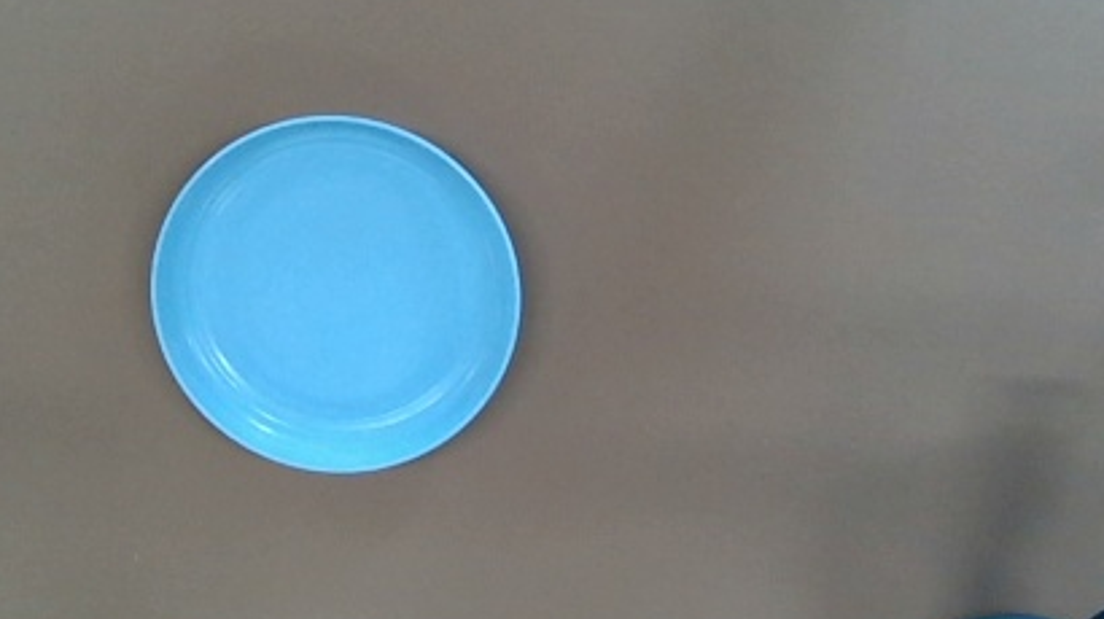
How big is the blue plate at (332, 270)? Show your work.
True span ≈ 20.0 cm
Edge pixels: (152, 294), (518, 294)
Span in the image = 518 − 152 = 366 px
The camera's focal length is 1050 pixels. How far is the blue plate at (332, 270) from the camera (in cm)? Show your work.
Distance = focal length × true span ÷ span in the image = 1050 × 20.0 ÷ 366 = 57.4 cm
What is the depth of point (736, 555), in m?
0.62
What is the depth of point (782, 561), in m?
0.62
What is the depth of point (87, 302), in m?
0.59
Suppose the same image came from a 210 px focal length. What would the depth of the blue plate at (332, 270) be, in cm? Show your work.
Distance = focal length × true span ÷ span in the image = 210 × 20.0 ÷ 366 = 11.5 cm
